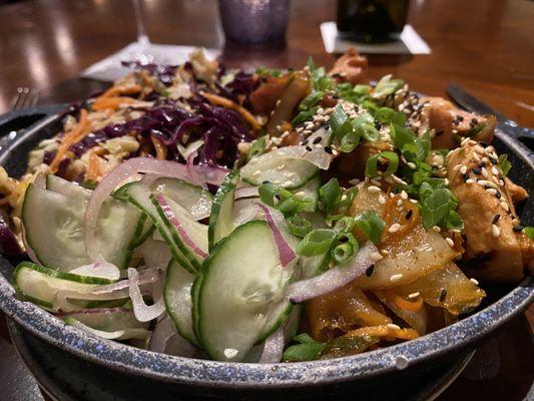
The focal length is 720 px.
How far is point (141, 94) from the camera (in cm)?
40.2
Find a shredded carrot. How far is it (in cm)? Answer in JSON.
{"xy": [71, 139], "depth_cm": 35.0}
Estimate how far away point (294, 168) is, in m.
0.271
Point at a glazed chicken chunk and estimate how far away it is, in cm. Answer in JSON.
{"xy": [489, 215], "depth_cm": 24.7}
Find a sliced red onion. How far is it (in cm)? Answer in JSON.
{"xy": [334, 276], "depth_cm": 23.1}
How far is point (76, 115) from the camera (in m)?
0.377
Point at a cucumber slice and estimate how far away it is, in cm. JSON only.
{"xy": [242, 296], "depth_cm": 22.8}
